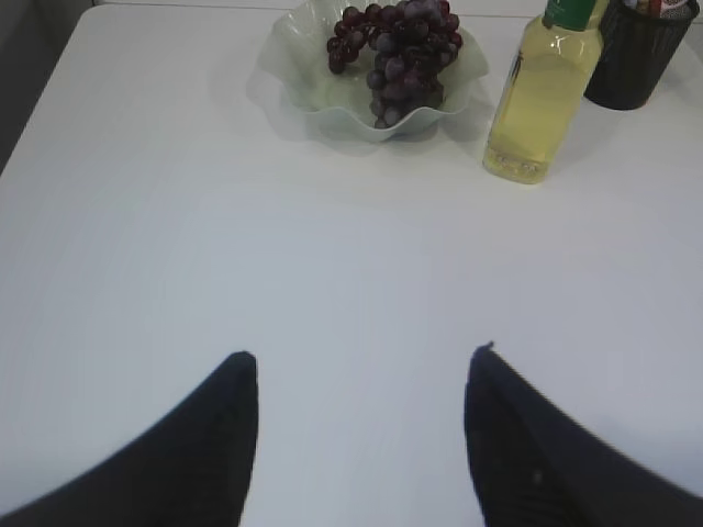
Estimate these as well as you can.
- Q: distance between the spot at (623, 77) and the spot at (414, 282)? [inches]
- Approx. 12.2 inches
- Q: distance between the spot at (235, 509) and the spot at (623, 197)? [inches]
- Approx. 18.4 inches
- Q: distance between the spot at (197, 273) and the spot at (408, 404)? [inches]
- Approx. 7.2 inches
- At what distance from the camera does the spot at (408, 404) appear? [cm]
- Approx. 35.3 centimeters
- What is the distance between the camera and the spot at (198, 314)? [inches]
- Approx. 15.3 inches
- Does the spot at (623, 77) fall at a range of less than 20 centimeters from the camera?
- No
